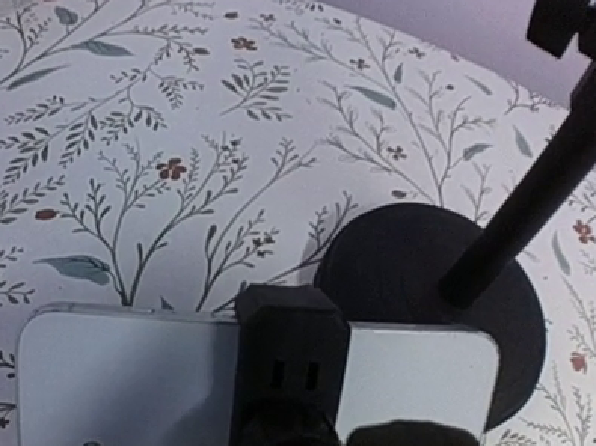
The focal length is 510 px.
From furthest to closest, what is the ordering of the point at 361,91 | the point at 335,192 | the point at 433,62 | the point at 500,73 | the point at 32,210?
the point at 500,73
the point at 433,62
the point at 361,91
the point at 335,192
the point at 32,210

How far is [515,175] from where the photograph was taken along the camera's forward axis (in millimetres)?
309

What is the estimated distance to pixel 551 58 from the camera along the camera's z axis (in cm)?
41.4

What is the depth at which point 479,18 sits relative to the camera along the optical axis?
0.414 m

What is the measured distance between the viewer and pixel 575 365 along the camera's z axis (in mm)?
228

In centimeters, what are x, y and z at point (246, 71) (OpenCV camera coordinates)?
(-3.0, -9.3, 30.5)

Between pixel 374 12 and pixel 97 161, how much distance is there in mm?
308

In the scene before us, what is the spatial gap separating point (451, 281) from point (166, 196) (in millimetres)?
130

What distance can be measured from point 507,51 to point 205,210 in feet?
1.114

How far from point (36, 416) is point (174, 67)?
23.0 centimetres

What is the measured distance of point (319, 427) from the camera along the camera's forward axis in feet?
0.366

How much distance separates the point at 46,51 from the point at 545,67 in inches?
16.02

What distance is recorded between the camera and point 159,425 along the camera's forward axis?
0.122 meters

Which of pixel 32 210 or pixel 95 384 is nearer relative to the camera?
pixel 95 384

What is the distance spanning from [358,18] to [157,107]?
200 millimetres

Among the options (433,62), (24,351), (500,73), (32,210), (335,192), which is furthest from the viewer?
(500,73)

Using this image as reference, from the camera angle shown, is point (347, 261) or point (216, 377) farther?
point (347, 261)

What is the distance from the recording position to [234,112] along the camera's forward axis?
27.8 cm

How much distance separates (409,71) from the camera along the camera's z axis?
35.2cm

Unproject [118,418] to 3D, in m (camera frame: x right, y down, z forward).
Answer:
(-0.045, 0.050, 0.119)

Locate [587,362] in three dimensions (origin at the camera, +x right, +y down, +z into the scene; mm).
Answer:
(151, 67, 231)

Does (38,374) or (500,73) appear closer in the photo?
(38,374)

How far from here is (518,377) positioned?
199 mm
